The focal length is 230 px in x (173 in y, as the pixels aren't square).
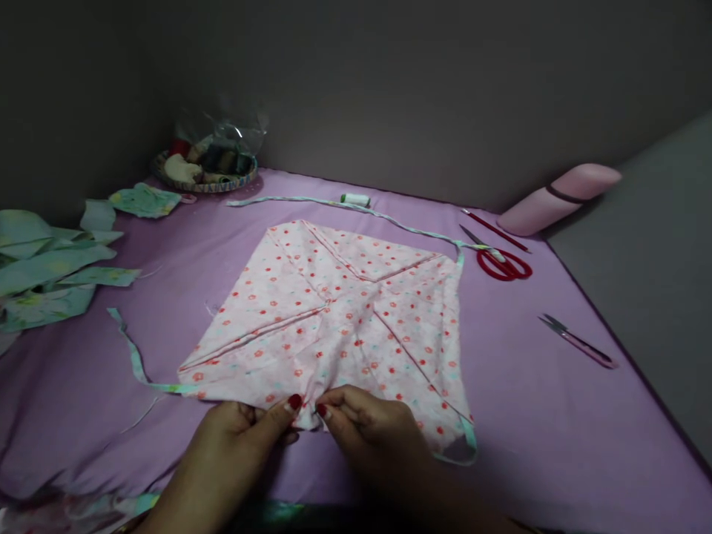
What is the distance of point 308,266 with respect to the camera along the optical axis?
32.5 centimetres

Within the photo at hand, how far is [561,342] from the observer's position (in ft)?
1.250

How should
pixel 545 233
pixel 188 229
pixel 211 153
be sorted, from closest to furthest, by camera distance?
pixel 188 229
pixel 211 153
pixel 545 233

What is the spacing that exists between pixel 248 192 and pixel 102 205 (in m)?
0.219

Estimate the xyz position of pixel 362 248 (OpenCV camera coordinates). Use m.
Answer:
(0.009, -0.039, 0.375)

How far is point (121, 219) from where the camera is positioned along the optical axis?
279mm

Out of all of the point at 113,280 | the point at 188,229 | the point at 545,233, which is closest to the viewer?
the point at 113,280

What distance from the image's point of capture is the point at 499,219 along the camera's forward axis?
564 millimetres

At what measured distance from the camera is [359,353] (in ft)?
0.767

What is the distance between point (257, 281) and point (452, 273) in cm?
29.7

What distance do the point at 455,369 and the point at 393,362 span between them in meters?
0.076

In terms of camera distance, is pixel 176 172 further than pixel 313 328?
Yes

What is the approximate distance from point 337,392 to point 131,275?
0.286 m

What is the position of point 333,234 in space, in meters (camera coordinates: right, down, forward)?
(-0.038, -0.071, 0.374)

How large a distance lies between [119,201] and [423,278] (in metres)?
0.474

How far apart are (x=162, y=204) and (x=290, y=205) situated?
0.204 meters

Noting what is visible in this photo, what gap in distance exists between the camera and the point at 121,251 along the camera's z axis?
0.813 feet

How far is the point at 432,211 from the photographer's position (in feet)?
1.713

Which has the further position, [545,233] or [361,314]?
[545,233]

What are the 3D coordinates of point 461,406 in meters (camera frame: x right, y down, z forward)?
(0.105, 0.190, 0.260)

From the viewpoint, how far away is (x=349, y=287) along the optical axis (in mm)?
308

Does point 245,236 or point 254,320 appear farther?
point 245,236

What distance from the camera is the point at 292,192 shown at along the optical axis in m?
0.436
